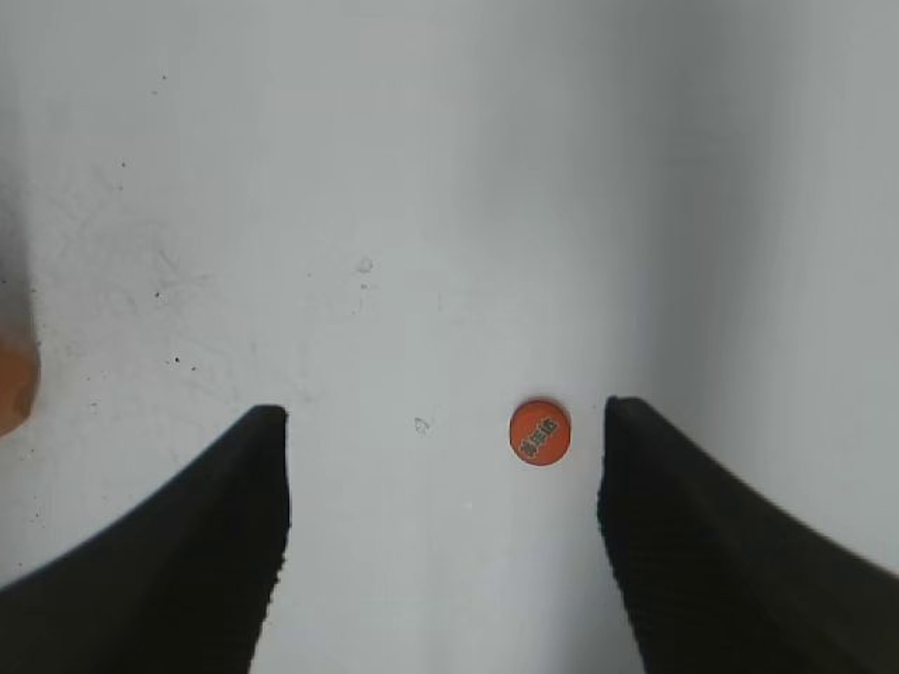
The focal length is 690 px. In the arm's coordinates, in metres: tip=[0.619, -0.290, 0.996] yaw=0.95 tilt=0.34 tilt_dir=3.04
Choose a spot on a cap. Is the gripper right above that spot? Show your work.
Cap: pixel (538, 428)
Going straight down, the gripper lands at: (514, 303)
Error right in the image: about 0.013 m
Error up in the image: about -0.060 m
Image right, in the arm's axes = (cos(yaw), sin(yaw)) = (cos(0.95), sin(0.95)) = (0.582, 0.813)
Image up, in the arm's axes = (-sin(yaw), cos(yaw)) = (-0.813, 0.582)
Move = error right * image right + error up * image up = 0.013 * (0.582, 0.813) + (-0.060) * (-0.813, 0.582) = (0.056, -0.024) m
Goal = tip + move = (0.619, -0.290) + (0.056, -0.024) = (0.675, -0.314) m
Length of the move = sqrt(0.056^2 + (-0.024)^2) = 0.061 m
Lined up (within 0.02 m)? 0.061 >= 0.02, so no
